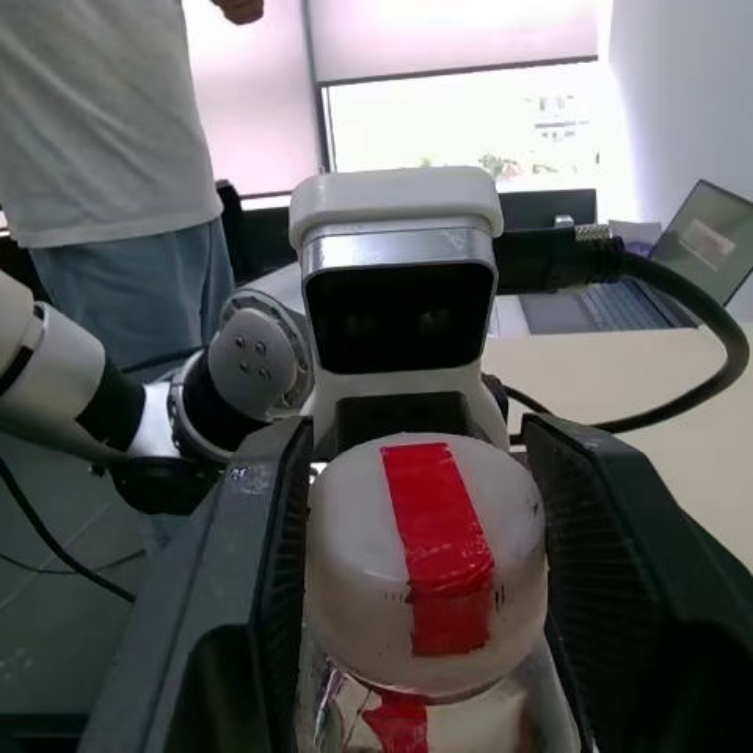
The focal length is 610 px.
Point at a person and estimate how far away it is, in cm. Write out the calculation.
Location: (98, 140)
Edges: (0, 192), (203, 131)
Size in pixels = √((203 - 0)² + (192 - 131)²) = 212 px
Real size ≈ 32.8 cm
Distance = focal length · real size / size in pixels = 610 · 32.8 / 212 = 94.4 cm
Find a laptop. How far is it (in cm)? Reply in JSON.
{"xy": [709, 236], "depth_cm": 107.6}
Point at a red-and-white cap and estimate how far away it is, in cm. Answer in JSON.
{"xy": [424, 581], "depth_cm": 7.9}
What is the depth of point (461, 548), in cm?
8.3
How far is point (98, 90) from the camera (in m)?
0.923
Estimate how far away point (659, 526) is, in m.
0.066
